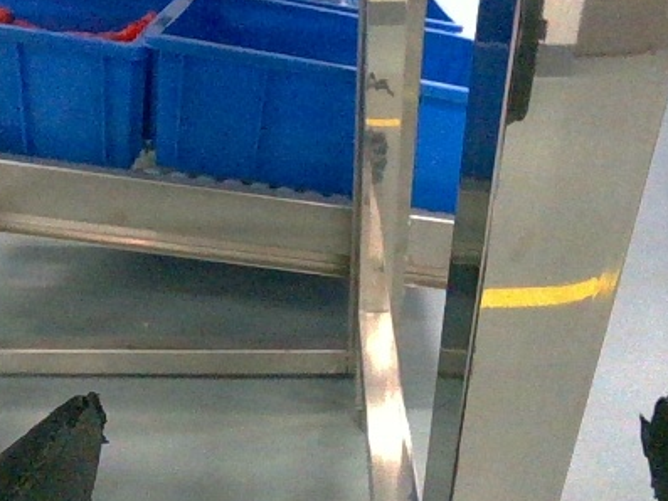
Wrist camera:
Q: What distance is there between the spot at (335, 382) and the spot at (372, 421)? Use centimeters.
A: 31.7 cm.
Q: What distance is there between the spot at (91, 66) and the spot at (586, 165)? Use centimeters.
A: 73.7 cm.
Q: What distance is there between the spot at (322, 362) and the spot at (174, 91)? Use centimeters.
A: 40.4 cm.
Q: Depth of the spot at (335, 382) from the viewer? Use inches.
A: 37.7 in.
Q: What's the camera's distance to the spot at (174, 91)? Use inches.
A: 32.2 in.
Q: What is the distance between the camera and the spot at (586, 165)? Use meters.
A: 0.177 m.
